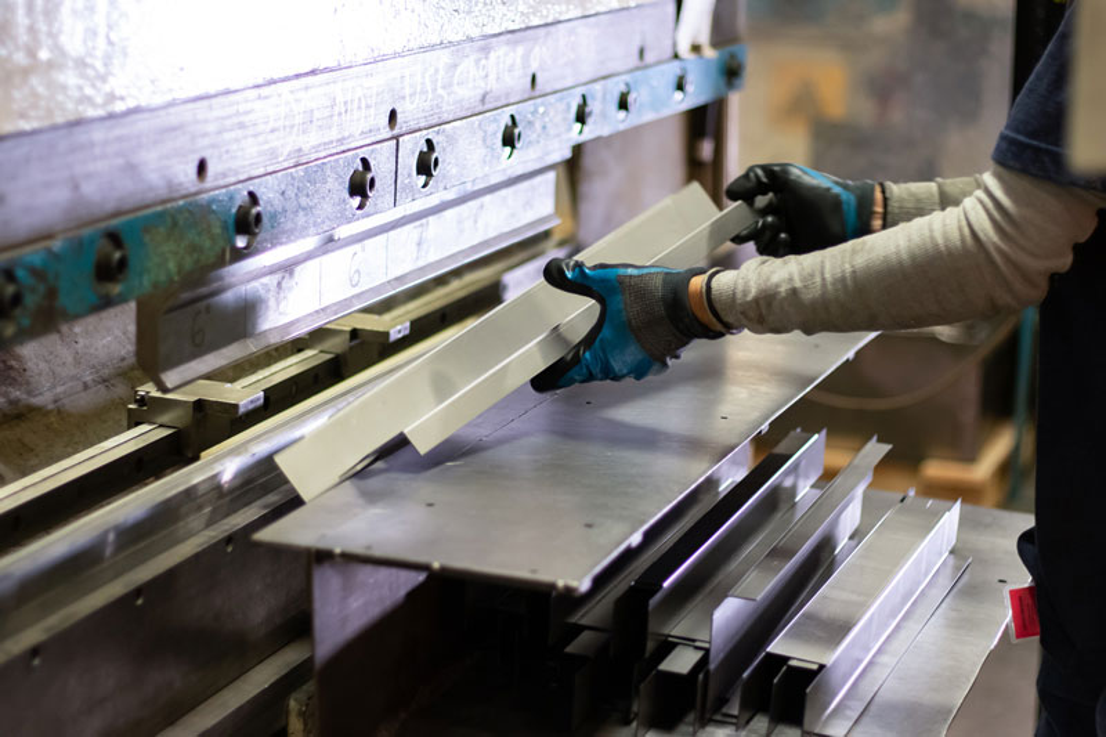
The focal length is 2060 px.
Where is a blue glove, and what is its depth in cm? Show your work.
Location: (624, 321)
Edge pixels: (530, 382), (705, 271)
Size in the image = √((705 - 530)² + (382 - 271)²) = 207 px
Physical size ≈ 22.0 cm
Depth = focal length · physical size / size in the image = 2060 · 22.0 / 207 = 218.9 cm
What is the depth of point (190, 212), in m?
1.84
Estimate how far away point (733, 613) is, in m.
2.07
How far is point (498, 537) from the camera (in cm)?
187.4
